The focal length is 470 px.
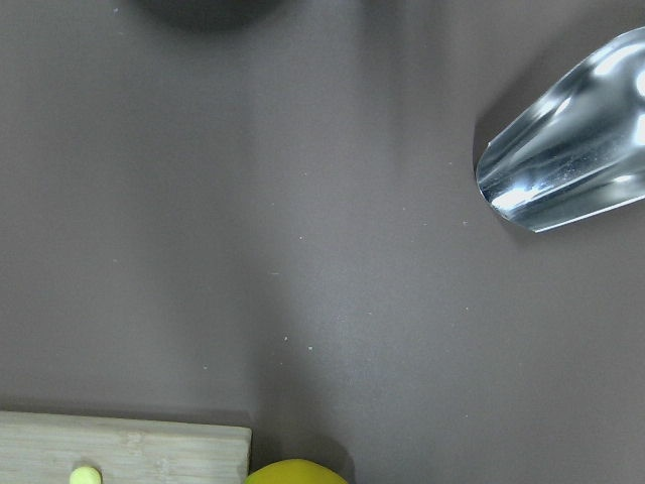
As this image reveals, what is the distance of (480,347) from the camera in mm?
351

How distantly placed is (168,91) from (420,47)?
0.17m

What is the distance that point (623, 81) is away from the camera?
28.8cm

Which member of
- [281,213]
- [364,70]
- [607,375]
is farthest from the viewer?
[607,375]

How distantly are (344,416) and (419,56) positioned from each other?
0.27m

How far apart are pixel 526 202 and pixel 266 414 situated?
0.25m

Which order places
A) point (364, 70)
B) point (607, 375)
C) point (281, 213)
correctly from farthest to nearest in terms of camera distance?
1. point (607, 375)
2. point (281, 213)
3. point (364, 70)

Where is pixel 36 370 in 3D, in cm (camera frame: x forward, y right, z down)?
(35.2, -21.7, 9.9)

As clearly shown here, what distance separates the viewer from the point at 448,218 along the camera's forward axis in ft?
1.08

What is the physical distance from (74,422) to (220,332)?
0.13 metres

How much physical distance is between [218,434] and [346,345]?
0.386ft

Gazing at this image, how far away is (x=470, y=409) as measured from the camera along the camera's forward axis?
1.186 ft

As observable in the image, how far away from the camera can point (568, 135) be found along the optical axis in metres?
0.30

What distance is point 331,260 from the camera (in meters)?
0.34

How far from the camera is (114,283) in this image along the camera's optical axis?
1.111 feet

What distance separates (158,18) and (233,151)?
0.10 m

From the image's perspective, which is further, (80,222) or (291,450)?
(291,450)

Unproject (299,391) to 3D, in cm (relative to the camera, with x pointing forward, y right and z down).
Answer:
(35.7, -1.8, 11.6)

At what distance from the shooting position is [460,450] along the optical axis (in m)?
0.37

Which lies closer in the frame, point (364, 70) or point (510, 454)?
point (364, 70)

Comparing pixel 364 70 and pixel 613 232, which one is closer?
pixel 364 70

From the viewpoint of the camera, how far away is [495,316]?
1.134 feet

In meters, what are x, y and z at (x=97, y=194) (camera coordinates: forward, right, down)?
(0.325, -0.158, -0.032)
